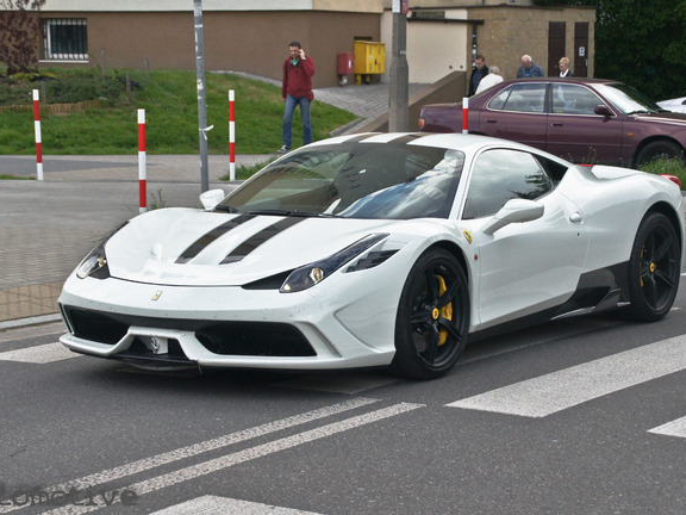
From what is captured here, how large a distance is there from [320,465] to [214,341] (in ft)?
3.93

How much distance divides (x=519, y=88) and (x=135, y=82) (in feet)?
36.4

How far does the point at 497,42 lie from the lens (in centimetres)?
3230

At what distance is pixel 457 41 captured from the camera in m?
32.5

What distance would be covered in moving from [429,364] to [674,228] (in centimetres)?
286

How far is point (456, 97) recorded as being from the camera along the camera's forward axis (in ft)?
104

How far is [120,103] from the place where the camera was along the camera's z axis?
25232 mm

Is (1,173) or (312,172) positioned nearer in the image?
(312,172)

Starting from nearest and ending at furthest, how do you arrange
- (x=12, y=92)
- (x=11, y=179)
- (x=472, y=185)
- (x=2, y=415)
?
(x=2, y=415) < (x=472, y=185) < (x=11, y=179) < (x=12, y=92)

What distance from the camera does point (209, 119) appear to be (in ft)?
82.4

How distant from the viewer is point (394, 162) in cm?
685

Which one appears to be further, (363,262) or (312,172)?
(312,172)

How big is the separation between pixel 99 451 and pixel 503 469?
162 centimetres

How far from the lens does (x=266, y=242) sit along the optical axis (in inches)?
237

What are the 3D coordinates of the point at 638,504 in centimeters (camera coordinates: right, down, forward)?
(103, 86, 427)

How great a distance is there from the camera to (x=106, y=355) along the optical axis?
6.01 metres

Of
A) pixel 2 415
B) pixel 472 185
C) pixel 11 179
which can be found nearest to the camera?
pixel 2 415

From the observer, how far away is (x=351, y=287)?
5.70 metres

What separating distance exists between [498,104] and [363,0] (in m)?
14.8

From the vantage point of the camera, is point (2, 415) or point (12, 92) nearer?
point (2, 415)

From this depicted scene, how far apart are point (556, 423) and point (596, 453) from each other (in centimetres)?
46

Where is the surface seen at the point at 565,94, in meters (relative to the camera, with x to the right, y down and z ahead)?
(3.21, -2.35, 17.63)

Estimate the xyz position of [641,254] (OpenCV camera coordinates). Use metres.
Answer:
(1.92, -0.02, 7.87)
